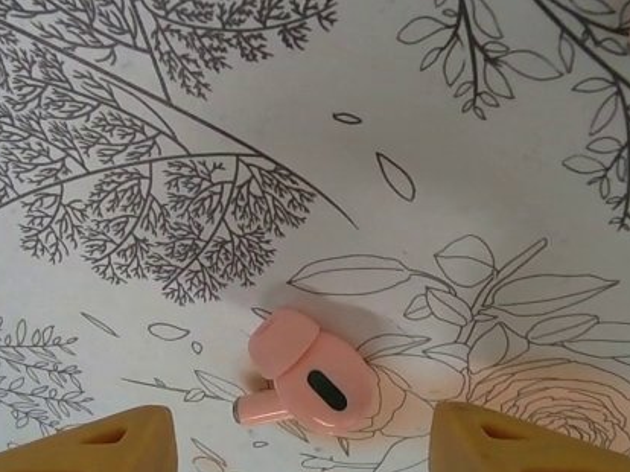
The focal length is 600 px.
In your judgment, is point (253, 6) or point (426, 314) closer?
point (253, 6)

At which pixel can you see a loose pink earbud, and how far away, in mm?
[308,384], 98 mm

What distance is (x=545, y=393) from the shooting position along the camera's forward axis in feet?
0.344

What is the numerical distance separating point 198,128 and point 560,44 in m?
0.050

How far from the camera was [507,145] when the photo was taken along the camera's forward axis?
80mm

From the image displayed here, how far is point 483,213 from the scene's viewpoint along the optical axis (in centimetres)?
8.7

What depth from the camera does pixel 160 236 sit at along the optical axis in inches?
4.05

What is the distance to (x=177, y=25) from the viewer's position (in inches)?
3.14

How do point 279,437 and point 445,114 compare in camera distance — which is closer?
point 445,114

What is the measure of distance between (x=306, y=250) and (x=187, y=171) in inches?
0.90

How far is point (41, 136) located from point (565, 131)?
0.079 meters

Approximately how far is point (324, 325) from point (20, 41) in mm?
66

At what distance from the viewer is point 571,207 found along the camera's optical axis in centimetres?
8.3

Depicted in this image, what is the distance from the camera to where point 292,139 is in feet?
0.283

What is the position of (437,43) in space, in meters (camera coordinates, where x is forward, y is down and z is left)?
(0.074, -0.024, -0.015)

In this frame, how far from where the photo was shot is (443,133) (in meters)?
0.081

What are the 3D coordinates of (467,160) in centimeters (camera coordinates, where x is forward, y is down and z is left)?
(8.3, -1.0, -2.1)

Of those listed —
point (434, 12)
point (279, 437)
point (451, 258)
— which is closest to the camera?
point (434, 12)
